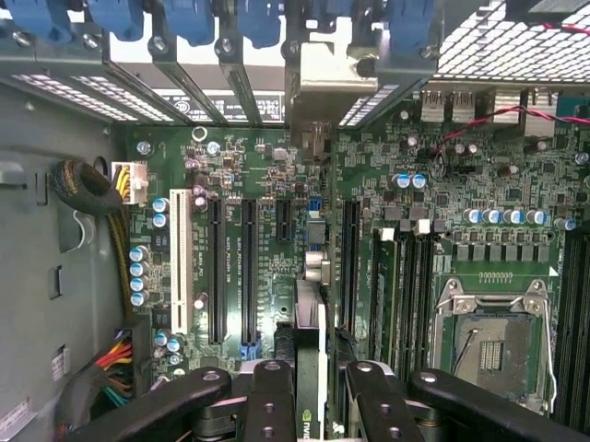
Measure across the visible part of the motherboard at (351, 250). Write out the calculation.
Physical size ≈ 27.5 cm
Opposite edges: (131, 231), (562, 269)
Apparent size = √((562 − 131)² + (269 − 231)²) = 433 px
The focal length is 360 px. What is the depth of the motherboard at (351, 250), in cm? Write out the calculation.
Distance from the camera = focal length × physical size / apparent size = 360 × 27.5 / 433 = 22.9 cm
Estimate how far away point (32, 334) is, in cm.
15.0
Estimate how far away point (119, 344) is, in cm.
19.9
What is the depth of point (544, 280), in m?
0.232
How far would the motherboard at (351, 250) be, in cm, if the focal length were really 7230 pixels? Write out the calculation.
Distance from the camera = focal length × physical size / apparent size = 7230 × 27.5 / 433 = 459.2 cm
